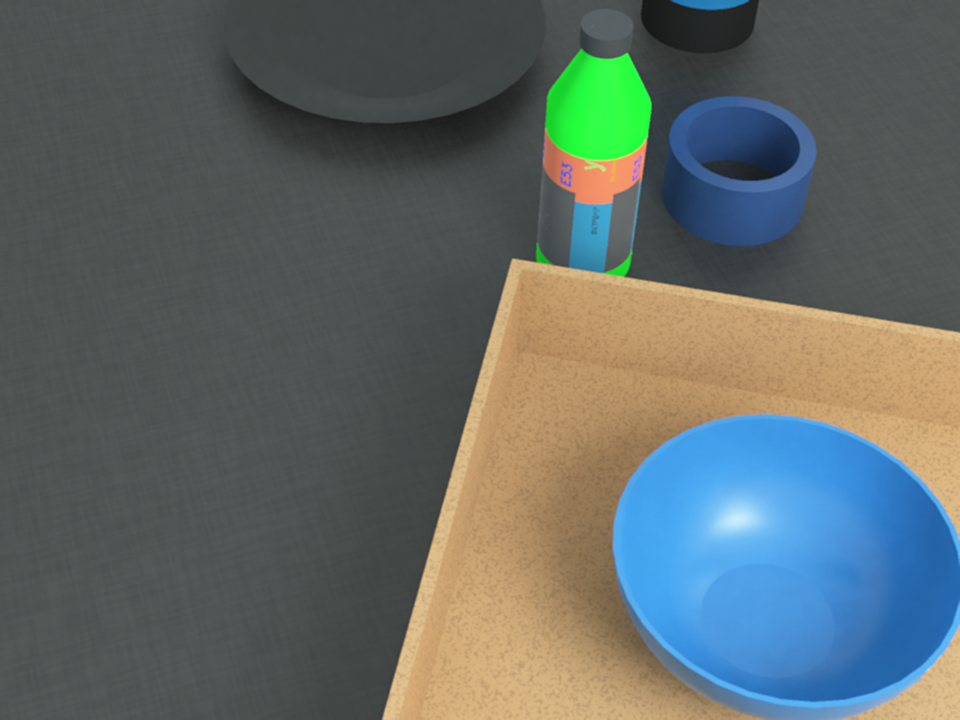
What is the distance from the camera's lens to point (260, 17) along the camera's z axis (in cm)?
116.3

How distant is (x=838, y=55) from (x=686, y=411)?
0.384m

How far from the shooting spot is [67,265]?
1.005 metres

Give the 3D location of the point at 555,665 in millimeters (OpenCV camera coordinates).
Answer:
(40, 160, 814)

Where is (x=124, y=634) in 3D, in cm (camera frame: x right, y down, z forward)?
(-18.9, 14.6, 82.3)

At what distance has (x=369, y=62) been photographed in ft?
3.760

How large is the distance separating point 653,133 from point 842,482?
1.158 feet

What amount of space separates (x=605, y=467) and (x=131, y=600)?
0.277m

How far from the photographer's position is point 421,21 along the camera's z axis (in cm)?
118.1

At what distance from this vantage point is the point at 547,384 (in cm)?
94.3

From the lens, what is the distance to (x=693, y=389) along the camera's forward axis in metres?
0.943

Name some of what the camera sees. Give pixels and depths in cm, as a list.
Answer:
- bottle (594, 152): 91.3 cm
- bowl (787, 567): 85.3 cm

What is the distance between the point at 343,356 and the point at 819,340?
0.944ft

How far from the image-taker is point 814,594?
33.15 inches

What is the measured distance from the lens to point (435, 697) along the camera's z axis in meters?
0.799

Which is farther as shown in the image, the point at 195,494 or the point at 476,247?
the point at 476,247

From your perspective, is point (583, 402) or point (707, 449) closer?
point (707, 449)

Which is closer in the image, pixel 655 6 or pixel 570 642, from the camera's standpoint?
pixel 570 642
